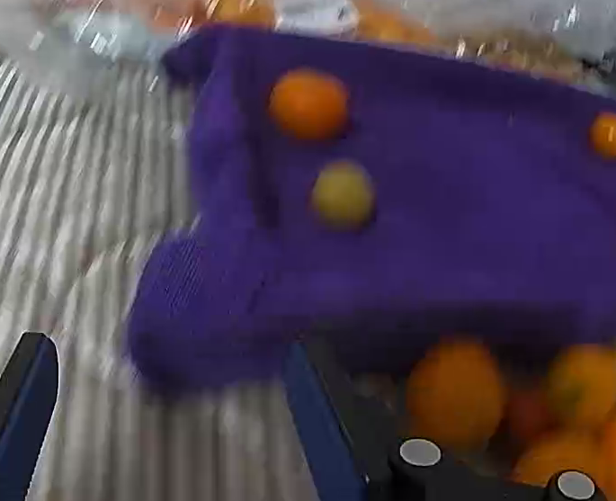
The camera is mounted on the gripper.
Locate the towel and estimate the distance from the camera (m).
Answer:
x=450, y=210, 0.27 meters
Is it the spot at x=589, y=13 or the spot at x=127, y=391 that's farther from the camera?
Answer:
the spot at x=589, y=13
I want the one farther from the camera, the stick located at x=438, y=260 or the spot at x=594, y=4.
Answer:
no stick in view
So which is further, the spot at x=197, y=291 or the spot at x=178, y=63?
Answer:
the spot at x=178, y=63
